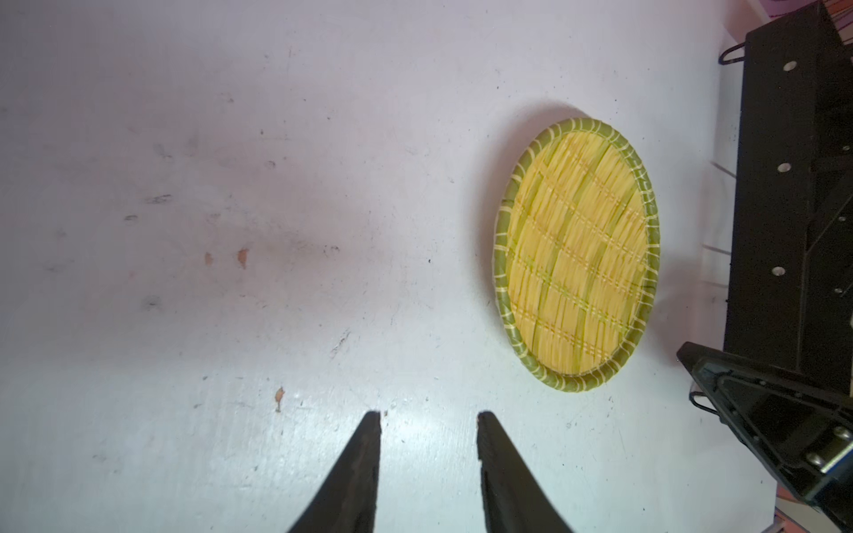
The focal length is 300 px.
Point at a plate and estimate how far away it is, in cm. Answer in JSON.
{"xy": [576, 258], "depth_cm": 22.4}
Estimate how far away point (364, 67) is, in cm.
15.3
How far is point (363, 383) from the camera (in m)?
0.158
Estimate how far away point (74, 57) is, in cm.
10.5
